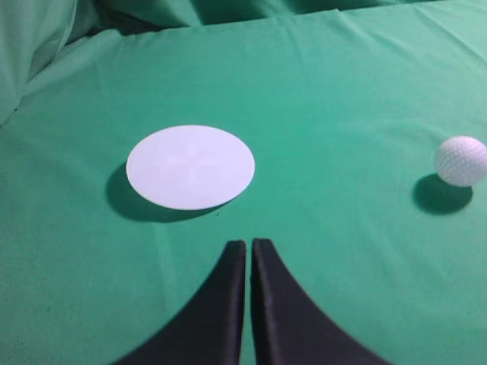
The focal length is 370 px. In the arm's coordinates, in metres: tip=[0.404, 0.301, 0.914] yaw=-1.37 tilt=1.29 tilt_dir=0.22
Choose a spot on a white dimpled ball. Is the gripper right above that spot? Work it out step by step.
White dimpled ball: at (462, 155)
Where the gripper would land: below the picture
Gap right in the picture ≈ 0.160 m
Gap up in the picture ≈ 0.162 m
Picture right, in the arm's axes = (cos(yaw), sin(yaw)) = (cos(-1.37), sin(-1.37)) = (0.199, -0.980)
Picture up, in the arm's axes = (-sin(yaw), cos(yaw)) = (0.980, 0.199)
Move = gap right * picture right + gap up * picture up = 0.160 * (0.199, -0.980) + 0.162 * (0.980, 0.199) = (0.191, -0.125) m
New position = tip + move = (0.404, 0.301) + (0.191, -0.125) = (0.595, 0.176) m
Length of the move = sqrt(0.191^2 + (-0.125)^2) = 0.228 m
Lined up (within 0.02 m)? 0.228 >= 0.02, so no
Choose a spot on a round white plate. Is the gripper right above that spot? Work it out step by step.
Round white plate: at (188, 167)
Where the gripper would land: below the picture
Gap right in the picture ≈ -0.064 m
Gap up in the picture ≈ 0.204 m
Picture right, in the arm's axes = (cos(yaw), sin(yaw)) = (cos(-1.37), sin(-1.37)) = (0.199, -0.980)
Picture up, in the arm's axes = (-sin(yaw), cos(yaw)) = (0.980, 0.199)
Move = gap right * picture right + gap up * picture up = -0.064 * (0.199, -0.980) + 0.204 * (0.980, 0.199) = (0.187, 0.103) m
New position = tip + move = (0.404, 0.301) + (0.187, 0.103) = (0.591, 0.404) m
Length of the move = sqrt(0.187^2 + 0.103^2) = 0.213 m
Lined up (within 0.02 m)? 0.213 >= 0.02, so no
